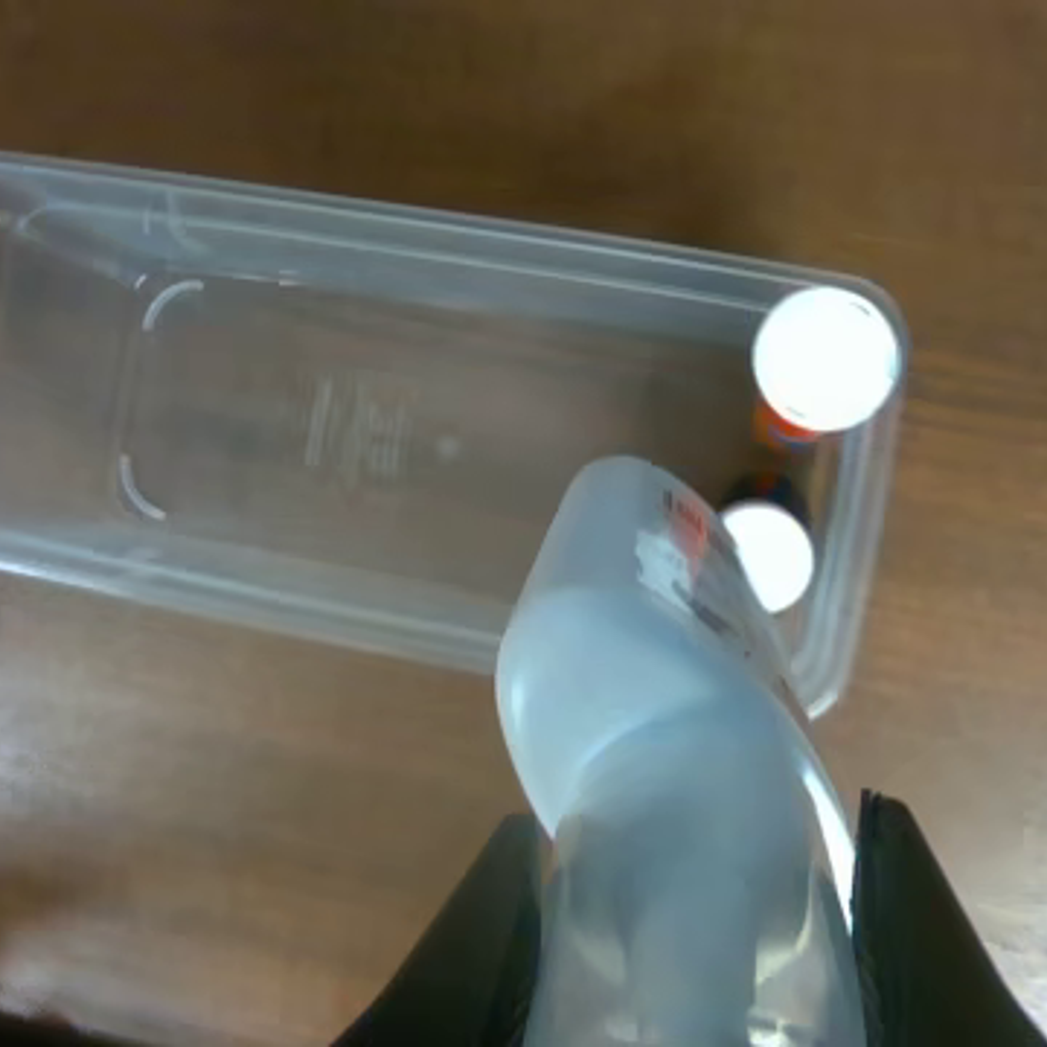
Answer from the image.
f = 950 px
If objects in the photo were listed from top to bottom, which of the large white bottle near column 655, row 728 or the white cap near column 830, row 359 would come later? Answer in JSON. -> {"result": "the large white bottle"}
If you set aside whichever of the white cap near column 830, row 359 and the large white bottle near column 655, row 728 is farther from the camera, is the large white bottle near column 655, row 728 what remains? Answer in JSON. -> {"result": "yes"}
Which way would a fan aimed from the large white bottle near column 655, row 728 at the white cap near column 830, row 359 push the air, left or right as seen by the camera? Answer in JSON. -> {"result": "right"}
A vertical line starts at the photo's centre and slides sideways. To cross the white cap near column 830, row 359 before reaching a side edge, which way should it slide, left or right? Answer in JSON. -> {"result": "right"}
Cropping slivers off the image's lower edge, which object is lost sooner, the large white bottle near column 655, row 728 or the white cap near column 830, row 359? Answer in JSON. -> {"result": "the large white bottle"}
